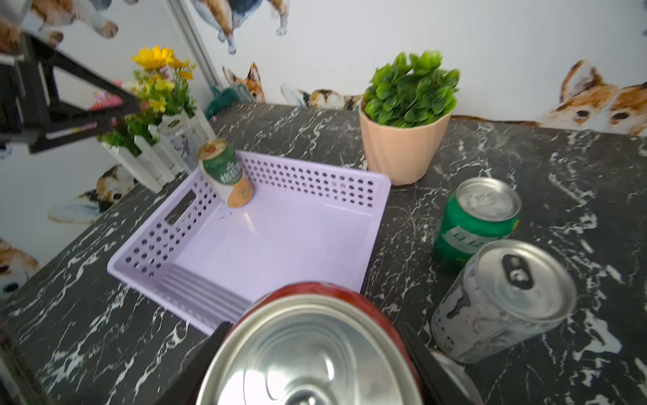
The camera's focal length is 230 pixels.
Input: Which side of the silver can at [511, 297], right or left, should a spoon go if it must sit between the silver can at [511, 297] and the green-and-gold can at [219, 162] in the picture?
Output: left
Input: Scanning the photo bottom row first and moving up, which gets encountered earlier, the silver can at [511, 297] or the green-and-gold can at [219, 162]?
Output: the silver can
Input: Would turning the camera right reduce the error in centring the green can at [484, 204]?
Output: yes
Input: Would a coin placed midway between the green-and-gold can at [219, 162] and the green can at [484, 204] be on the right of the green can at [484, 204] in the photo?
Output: no
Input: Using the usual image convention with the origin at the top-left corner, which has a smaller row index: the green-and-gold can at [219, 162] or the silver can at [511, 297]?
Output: the green-and-gold can
